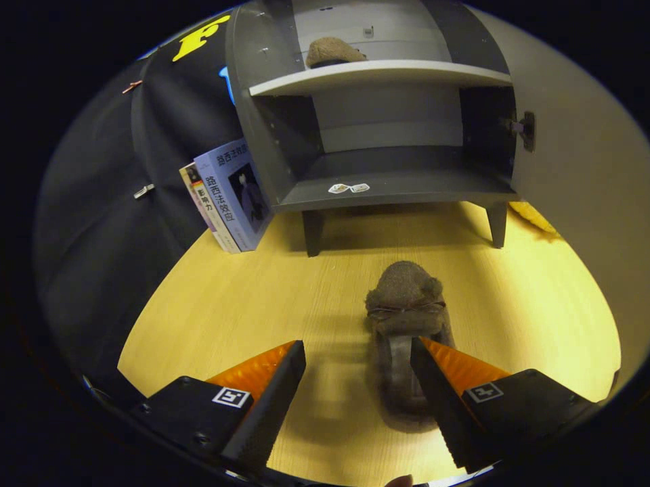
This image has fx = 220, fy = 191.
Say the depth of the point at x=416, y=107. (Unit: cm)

39.0cm

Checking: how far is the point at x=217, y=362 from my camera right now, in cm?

24.9cm

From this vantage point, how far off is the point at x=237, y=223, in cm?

42.0cm

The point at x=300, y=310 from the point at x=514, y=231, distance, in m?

0.435m

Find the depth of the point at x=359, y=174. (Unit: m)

0.349m

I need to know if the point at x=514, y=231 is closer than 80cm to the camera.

Yes

